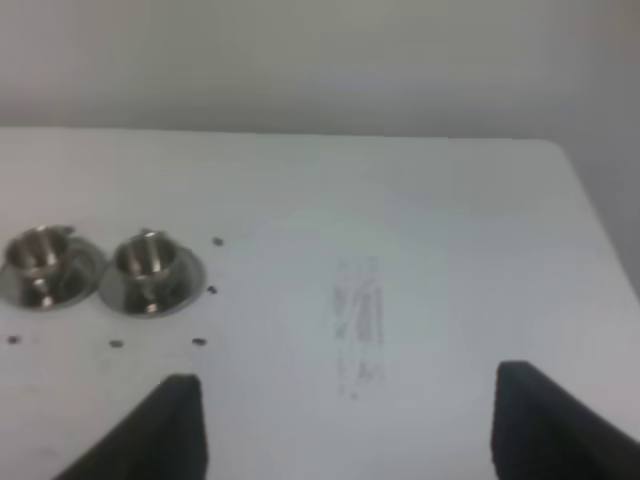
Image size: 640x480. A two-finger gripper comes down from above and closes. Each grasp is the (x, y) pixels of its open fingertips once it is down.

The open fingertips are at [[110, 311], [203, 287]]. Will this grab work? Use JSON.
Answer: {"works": false, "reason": "slips"}

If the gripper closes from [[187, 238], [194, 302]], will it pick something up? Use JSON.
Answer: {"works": false, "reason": "slips"}

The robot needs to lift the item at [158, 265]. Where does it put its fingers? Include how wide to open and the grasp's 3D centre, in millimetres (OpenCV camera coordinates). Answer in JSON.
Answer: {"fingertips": [[106, 287], [196, 266]], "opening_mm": 82, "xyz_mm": [-157, 32, 565]}

